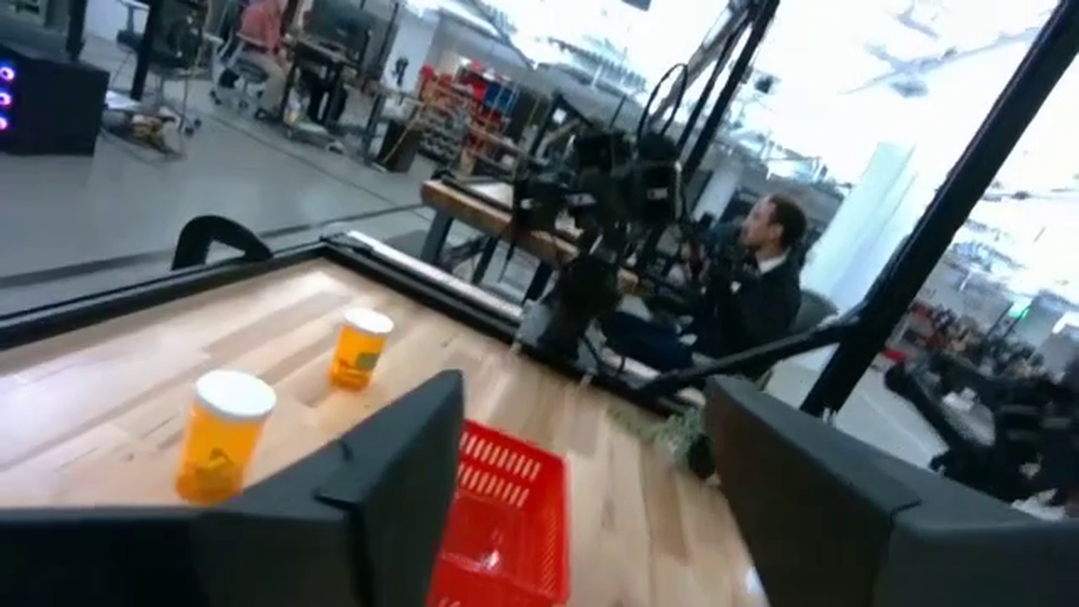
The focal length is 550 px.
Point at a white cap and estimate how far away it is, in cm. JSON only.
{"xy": [238, 397], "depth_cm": 32.7}
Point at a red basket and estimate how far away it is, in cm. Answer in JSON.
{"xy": [493, 533], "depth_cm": 41.5}
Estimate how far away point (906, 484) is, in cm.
6.5
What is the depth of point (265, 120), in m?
4.928
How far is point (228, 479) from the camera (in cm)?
34.2
